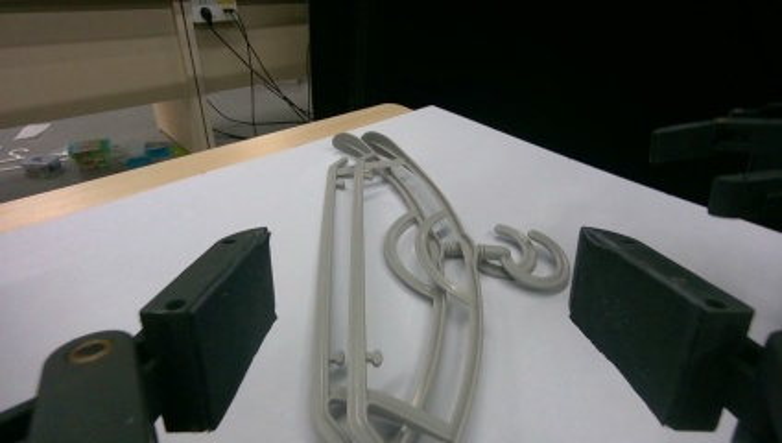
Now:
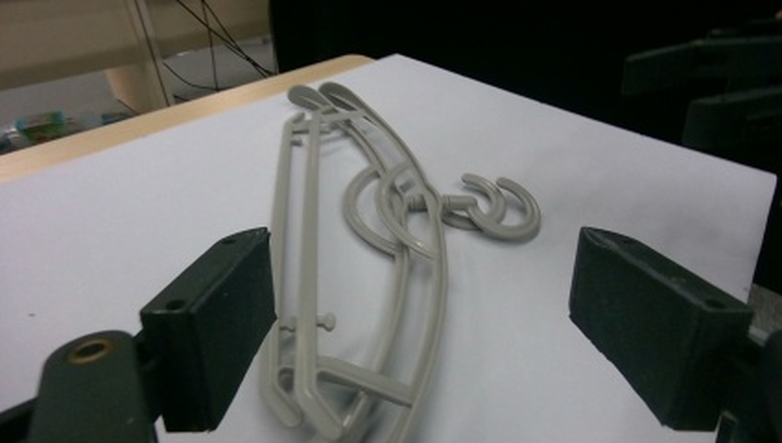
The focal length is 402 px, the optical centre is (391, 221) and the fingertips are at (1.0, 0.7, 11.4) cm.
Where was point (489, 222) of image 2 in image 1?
[521, 272]
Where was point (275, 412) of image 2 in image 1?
[326, 439]
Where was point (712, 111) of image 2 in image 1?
[735, 188]
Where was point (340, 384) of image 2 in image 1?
[385, 417]
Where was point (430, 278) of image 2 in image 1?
[467, 323]
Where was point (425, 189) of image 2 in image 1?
[461, 237]
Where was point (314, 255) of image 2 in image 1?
[359, 294]
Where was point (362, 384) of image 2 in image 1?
[407, 419]
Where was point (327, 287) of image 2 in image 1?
[372, 325]
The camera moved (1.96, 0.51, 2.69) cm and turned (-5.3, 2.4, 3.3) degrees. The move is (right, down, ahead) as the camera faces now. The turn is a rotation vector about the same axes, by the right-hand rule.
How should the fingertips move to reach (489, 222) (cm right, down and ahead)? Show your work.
Match in image 1: (521, 272)
Lens distortion: small, but the shift is too small to rely on once the turn is undone
Depth: about 31.9 cm
Right of the camera = (x - centre x) * depth / focal length = (489 - 391) * 31.9 / 402 = 7.8 cm
Down from the camera = (y - centre y) * depth / focal length = (222 - 221) * 31.9 / 402 = 0.1 cm
Offset = (right, down, depth) - fingertips = (7.8, 0.1, 31.9) - (1.0, 0.7, 11.4) = (6.8, -0.6, 20.5) cm
Between the fingers? no
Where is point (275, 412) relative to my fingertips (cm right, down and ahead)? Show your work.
Match in image 1: (326, 439)
Lens distortion: small
Without the rotation = (326, 439) rotated by (5.3, -2.4, -3.3) degrees = (323, 398)
Shift in x = 323 - 275 = 48 px
Pixels from centre = 323 - 391 = -68 px
Depth = (focal length * move right - pixels from centre * move ahead) / shift = (402 * 1.96 - (-68) * 2.69) / 48 = (787.92 - (-182.92)) / 48 = 970.84 / 48 = 20.2 cm
Right of the camera = (x - centre x) * depth / focal length = (275 - 391) * 20.2 / 402 = -5.8 cm
Down from the camera = (y - centre y) * depth / focal length = (412 - 221) * 20.2 / 402 = 9.6 cm
Offset = (right, down, depth) - fingertips = (-5.8, 9.6, 20.2) - (1.0, 0.7, 11.4) = (-6.8, 8.9, 8.8) cm
Between the fingers? no
